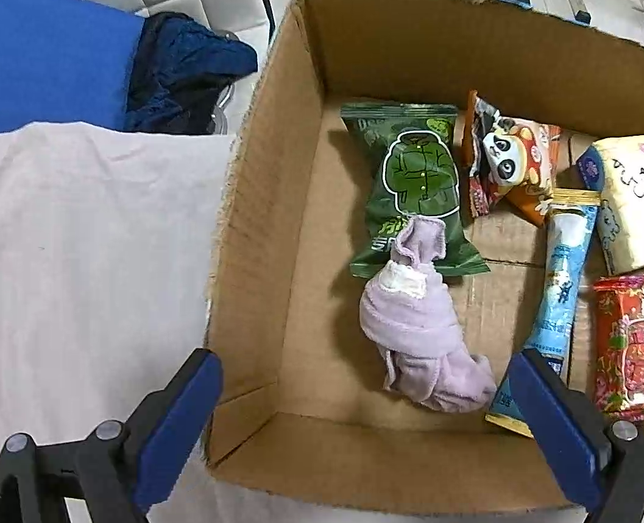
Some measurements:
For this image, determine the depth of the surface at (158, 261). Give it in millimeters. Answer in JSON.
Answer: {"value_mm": 271}
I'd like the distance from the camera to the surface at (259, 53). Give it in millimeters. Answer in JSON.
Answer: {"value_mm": 687}
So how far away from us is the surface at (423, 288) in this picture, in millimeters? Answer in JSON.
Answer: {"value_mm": 172}
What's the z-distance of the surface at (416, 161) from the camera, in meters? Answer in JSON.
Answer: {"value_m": 0.210}
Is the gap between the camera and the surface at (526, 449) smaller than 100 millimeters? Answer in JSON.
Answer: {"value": false}
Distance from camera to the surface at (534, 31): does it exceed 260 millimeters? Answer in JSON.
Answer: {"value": false}
